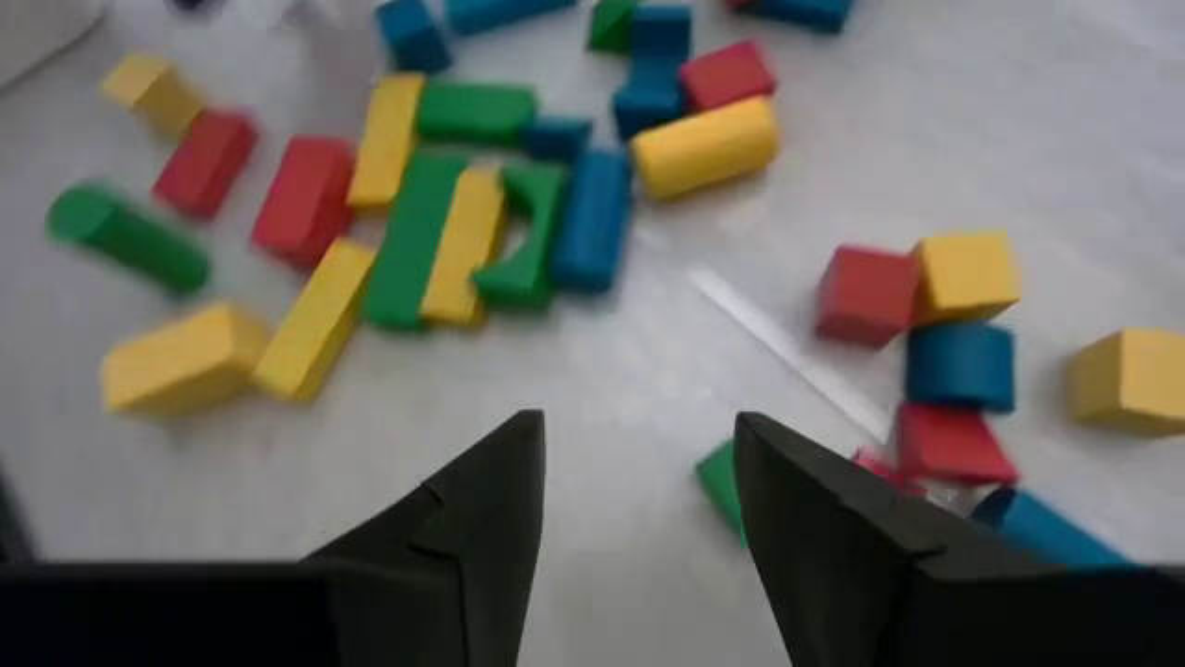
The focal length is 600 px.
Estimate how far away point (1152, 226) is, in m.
0.250
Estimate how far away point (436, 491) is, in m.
0.072
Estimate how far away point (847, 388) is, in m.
0.248
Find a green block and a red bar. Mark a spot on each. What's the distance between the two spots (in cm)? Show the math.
Green block: pixel (97, 221), depth ≈ 25.3 cm
Red bar: pixel (306, 215), depth ≈ 28.1 cm
Offset in the image plane ≈ 7.7 cm
Depth offset = 28.1 − 25.3 = 2.8 cm
Total distance = √(offset in the image plane² + depth offset²) = √(7.7² + 2.8²) = 8.2 cm
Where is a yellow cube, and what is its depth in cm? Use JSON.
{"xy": [1124, 371], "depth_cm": 20.7}
